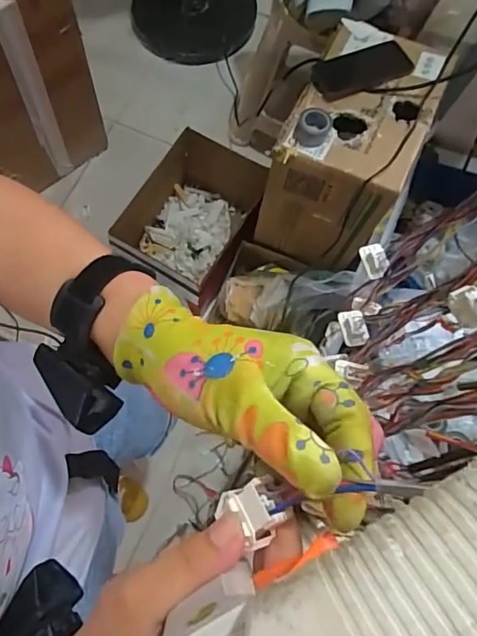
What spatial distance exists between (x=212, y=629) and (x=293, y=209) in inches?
33.27

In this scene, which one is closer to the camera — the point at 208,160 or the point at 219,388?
the point at 219,388

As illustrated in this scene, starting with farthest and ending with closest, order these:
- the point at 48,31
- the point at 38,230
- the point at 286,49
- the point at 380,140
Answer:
the point at 286,49 → the point at 48,31 → the point at 380,140 → the point at 38,230

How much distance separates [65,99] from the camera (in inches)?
48.15

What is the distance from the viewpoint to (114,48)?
1517 millimetres

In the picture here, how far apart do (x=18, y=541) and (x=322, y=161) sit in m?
0.709

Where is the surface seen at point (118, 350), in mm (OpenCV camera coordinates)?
(-68, 18, 267)

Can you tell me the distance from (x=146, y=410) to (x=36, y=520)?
1.114 feet

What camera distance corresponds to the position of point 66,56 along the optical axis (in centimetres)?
107.1

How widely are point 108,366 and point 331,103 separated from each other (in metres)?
0.716

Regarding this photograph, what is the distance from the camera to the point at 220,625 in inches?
5.94

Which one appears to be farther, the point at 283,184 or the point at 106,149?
the point at 106,149

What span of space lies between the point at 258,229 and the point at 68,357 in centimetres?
78.9

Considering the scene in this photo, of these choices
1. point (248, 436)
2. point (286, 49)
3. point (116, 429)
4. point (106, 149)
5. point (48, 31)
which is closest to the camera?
point (248, 436)

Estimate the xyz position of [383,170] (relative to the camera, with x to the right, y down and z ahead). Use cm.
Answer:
(22.2, -23.4, 79.0)

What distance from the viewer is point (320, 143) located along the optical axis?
0.810 meters

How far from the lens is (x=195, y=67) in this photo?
1526 millimetres

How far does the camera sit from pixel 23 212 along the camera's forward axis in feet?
0.982

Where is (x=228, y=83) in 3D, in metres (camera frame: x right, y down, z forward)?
(-0.038, -0.743, 1.502)

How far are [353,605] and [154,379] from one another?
0.145 metres

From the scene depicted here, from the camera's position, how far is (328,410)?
0.739 ft

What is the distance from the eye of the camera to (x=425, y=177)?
47.03 inches

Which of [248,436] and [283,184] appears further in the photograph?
[283,184]
